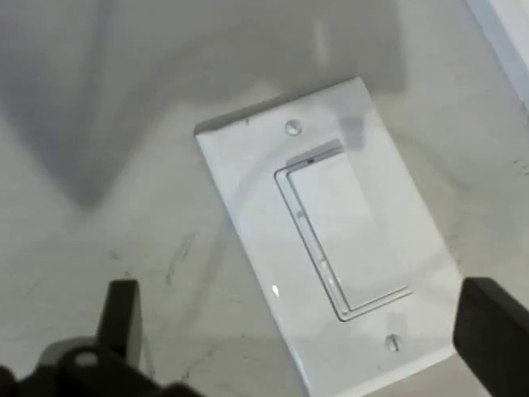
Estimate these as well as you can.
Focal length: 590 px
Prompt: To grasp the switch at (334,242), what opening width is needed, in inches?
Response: About 3.1 inches, judging by the image.

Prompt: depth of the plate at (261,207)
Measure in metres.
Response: 0.234 metres or so.

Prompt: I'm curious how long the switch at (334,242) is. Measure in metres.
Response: Looks like 0.124 metres.

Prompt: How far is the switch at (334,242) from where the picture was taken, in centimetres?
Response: Looks like 23.2 centimetres.

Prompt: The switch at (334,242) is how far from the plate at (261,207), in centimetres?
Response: ~3.2 centimetres

